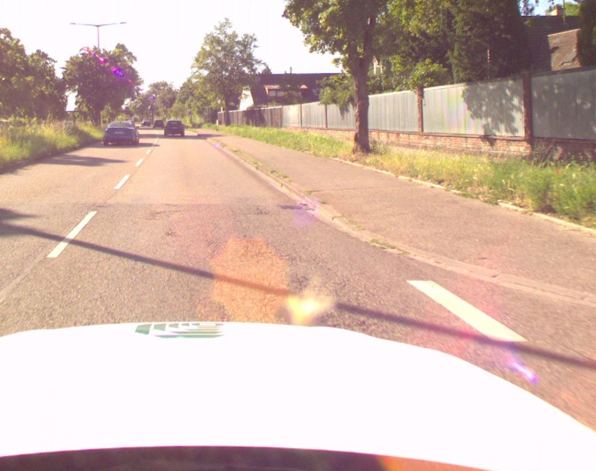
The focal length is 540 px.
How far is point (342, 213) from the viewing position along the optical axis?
905 centimetres

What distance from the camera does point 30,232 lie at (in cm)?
698

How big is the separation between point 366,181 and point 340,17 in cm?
439

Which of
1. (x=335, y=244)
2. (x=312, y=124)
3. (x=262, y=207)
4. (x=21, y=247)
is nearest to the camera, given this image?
(x=21, y=247)

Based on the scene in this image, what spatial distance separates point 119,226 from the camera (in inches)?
297

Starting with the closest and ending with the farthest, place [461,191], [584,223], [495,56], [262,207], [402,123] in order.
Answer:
[584,223] < [262,207] < [461,191] < [495,56] < [402,123]

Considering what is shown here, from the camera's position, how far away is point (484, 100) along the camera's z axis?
17.1 meters

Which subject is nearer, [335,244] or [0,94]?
[335,244]

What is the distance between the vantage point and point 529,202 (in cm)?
867

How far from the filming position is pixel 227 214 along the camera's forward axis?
8974 mm

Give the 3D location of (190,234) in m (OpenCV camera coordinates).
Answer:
(-1.44, 0.01, 7.26)

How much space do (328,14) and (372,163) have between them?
400cm

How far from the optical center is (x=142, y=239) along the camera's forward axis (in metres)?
6.92

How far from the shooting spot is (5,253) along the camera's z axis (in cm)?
591

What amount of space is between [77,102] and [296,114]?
2115cm

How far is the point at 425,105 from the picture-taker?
20745mm

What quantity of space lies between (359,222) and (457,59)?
12.3 meters

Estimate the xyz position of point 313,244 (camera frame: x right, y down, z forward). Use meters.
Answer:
(0.13, 0.09, 7.15)

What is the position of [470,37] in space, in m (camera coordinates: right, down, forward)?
(5.39, -6.25, 18.20)

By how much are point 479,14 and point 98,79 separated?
37660 millimetres

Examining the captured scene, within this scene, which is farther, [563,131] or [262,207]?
[563,131]

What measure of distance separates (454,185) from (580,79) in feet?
16.0

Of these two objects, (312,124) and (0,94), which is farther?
(0,94)
